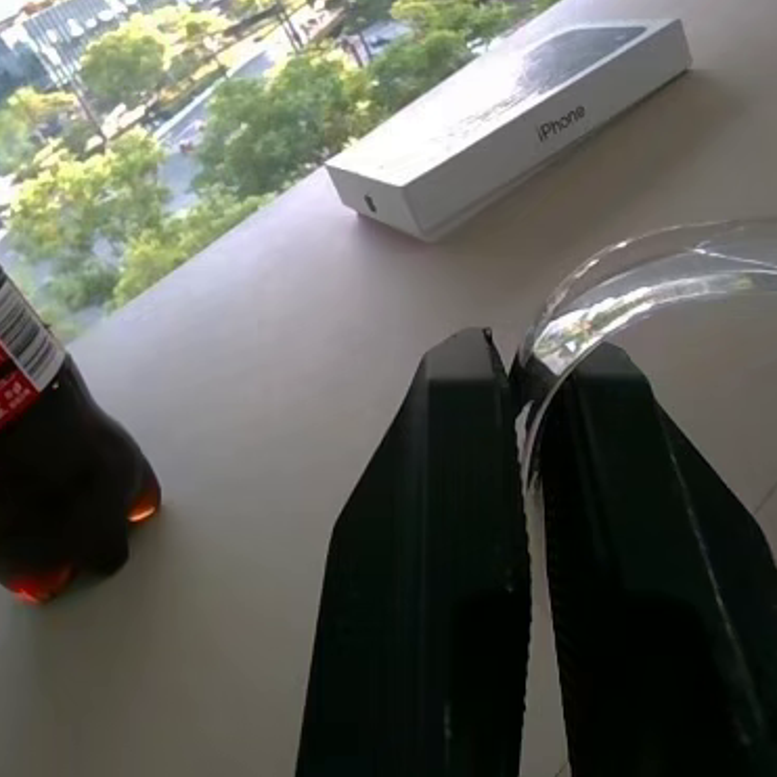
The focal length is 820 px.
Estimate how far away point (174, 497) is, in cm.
28.7
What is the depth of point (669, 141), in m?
0.364
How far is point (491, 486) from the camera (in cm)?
6.8
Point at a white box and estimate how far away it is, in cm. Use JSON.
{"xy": [417, 183], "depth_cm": 36.0}
